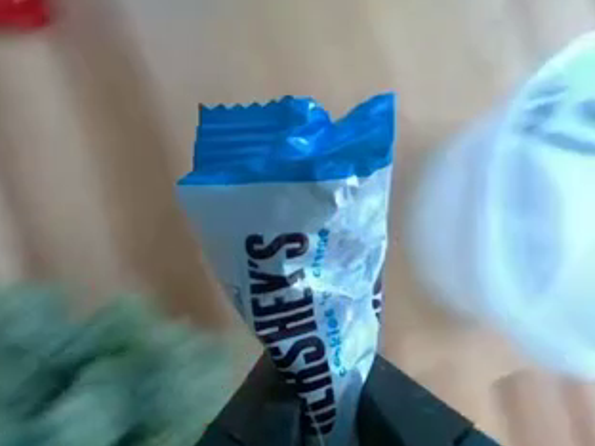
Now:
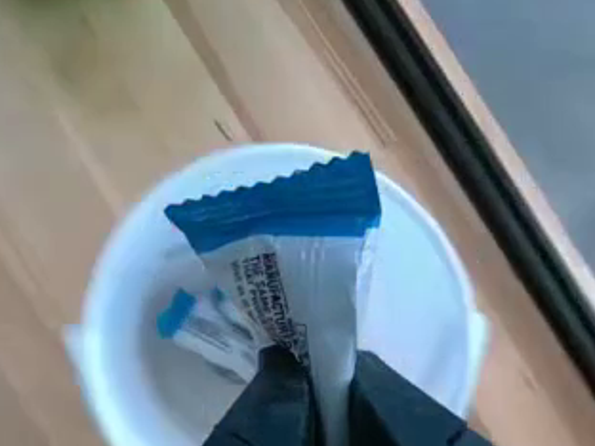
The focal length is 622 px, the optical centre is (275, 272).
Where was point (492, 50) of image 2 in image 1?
hidden
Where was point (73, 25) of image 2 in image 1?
out of view
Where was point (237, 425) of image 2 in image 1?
on the gripper
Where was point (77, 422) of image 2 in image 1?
hidden
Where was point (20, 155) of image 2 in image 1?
out of view
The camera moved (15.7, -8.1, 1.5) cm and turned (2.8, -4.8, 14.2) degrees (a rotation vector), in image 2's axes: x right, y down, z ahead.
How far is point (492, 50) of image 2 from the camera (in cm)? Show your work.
In image 1: hidden, so can't triangulate
Depth by eye ≈ 135.7 cm
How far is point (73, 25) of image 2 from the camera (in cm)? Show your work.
In image 1: out of view, so can't triangulate
Depth by eye ≈ 34.6 cm
